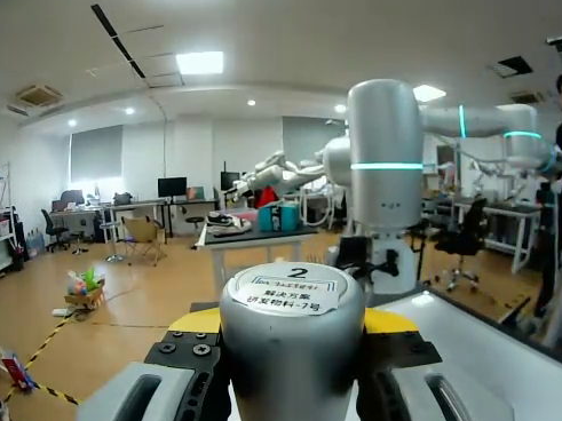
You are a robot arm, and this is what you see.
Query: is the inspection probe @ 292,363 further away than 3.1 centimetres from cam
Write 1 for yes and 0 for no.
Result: 1
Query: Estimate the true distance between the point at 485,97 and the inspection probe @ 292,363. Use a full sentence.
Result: The 3D distance between the point at 485,97 and the inspection probe @ 292,363 comes to 504 centimetres.
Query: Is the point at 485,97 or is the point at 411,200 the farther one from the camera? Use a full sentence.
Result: Of the pair the point at 485,97 and the point at 411,200, the one farther out is the point at 485,97.
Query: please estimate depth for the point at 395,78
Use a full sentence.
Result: The point at 395,78 lies at roughly 301 centimetres from the camera.
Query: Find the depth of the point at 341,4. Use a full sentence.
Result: The camera sees the point at 341,4 at a depth of 150 centimetres.
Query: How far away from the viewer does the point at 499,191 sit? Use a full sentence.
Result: The camera sees the point at 499,191 at a depth of 278 centimetres.
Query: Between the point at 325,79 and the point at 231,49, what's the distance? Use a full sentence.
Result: The 3D distance between the point at 325,79 and the point at 231,49 comes to 164 centimetres.
